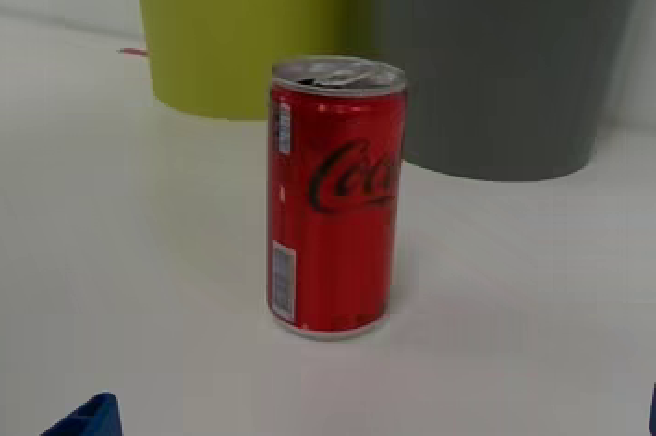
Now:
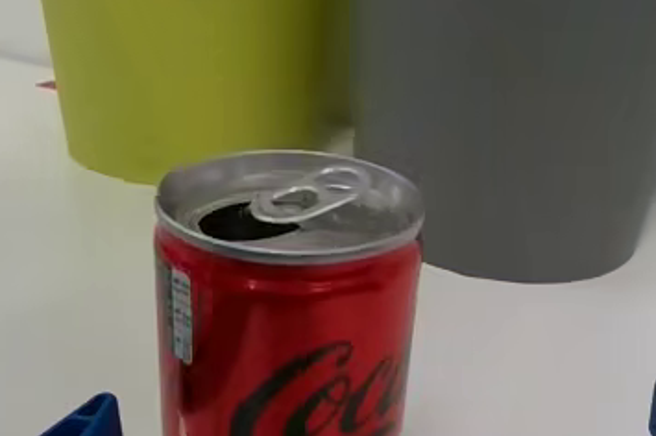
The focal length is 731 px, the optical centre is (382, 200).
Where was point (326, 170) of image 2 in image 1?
[355, 64]
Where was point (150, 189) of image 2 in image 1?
[218, 121]
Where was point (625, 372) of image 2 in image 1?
[558, 230]
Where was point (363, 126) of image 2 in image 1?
hidden
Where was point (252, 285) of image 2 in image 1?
[320, 108]
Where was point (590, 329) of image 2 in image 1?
[539, 207]
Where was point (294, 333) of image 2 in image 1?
[340, 133]
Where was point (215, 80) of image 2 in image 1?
[268, 39]
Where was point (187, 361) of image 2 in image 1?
[287, 152]
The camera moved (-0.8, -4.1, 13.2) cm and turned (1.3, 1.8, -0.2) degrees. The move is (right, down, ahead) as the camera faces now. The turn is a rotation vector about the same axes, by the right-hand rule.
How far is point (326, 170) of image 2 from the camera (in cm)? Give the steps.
Same point in image 1: (355, 64)
Lens distortion: small
Without the rotation = (355, 64) rotated by (-1.3, -1.8, 0.2) degrees = (333, 81)
Parallax in y = 81 − 170 = -89 px
Pixels from centre = 81 − 200 = -119 px
Depth = (focal length × move down − pixels from centre × move ahead) / parallax = (731 × (-4.1) − (-119) × 13.2) / (-89) = (-2997.1 − (-1570.8)) / (-89) = -1426.3 / (-89) = 16.0 cm
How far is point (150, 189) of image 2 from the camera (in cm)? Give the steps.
Same point in image 1: (218, 121)
Lens distortion: small
Without the rotation = (218, 121) rotated by (-1.3, -1.8, 0.2) degrees = (194, 137)
Parallax in y = 137 − 189 = -52 px
Pixels from centre = 137 − 200 = -63 px
Depth = (focal length × move down − pixels from centre × move ahead) / parallax = (731 × (-4.1) − (-63) × 13.2) / (-52) = (-2997.1 − (-831.6)) / (-52) = -2165.5 / (-52) = 41.6 cm
